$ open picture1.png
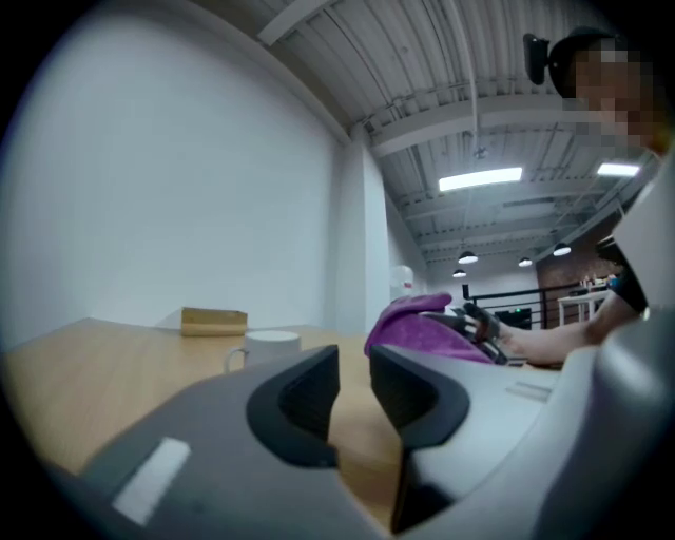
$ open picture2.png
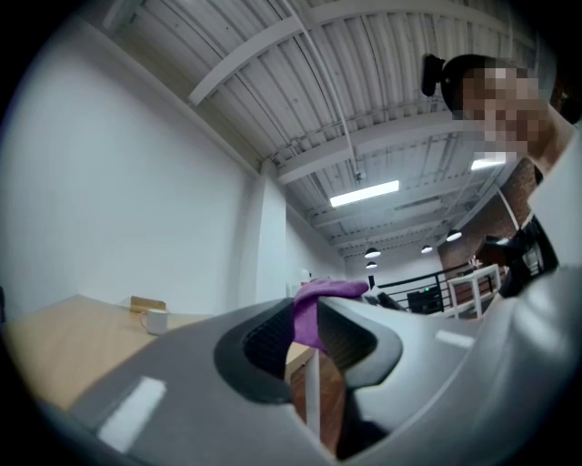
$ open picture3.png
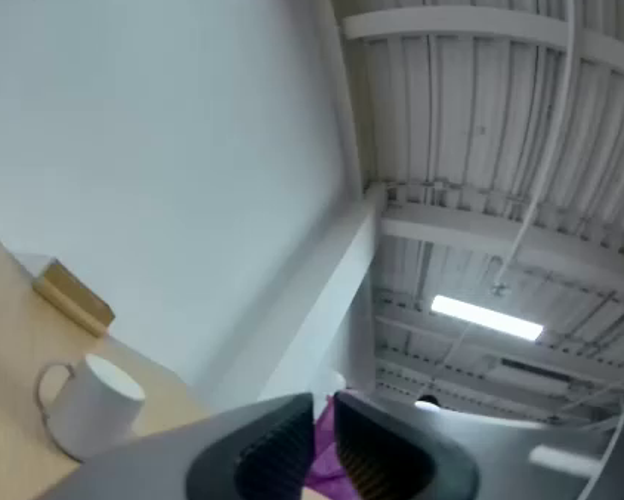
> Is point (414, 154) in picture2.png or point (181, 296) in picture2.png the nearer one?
When point (414, 154) in picture2.png and point (181, 296) in picture2.png are compared by distance to the camera, the closer is point (181, 296) in picture2.png.
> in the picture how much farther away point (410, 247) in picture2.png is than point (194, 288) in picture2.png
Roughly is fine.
The depth of point (410, 247) in picture2.png exceeds that of point (194, 288) in picture2.png by 2.8 m.
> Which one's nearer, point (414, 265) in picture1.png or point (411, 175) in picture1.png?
Weighing point (414, 265) in picture1.png against point (411, 175) in picture1.png for camera distance, the nearer is point (411, 175) in picture1.png.
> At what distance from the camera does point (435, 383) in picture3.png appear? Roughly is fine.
The distance from the camera to point (435, 383) in picture3.png is 3.1 m.
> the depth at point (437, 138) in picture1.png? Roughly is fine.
The camera sees point (437, 138) in picture1.png at a depth of 1.4 m.
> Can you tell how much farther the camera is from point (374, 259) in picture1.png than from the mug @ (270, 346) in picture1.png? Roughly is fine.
Behind the mug @ (270, 346) in picture1.png, at a greater camera distance, sits point (374, 259) in picture1.png, by 1.0 m.
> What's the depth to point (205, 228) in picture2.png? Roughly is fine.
Along the camera's viewing axis, point (205, 228) in picture2.png is 1.0 m out.
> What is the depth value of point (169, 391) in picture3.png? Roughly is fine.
Measured from the camera, point (169, 391) in picture3.png is 0.5 m away.
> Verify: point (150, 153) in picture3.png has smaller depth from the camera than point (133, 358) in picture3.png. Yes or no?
no
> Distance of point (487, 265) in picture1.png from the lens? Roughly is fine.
Point (487, 265) in picture1.png has a depth from the camera of 3.4 m.
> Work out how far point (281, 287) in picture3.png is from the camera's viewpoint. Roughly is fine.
Point (281, 287) in picture3.png is at a depth of 1.2 m.
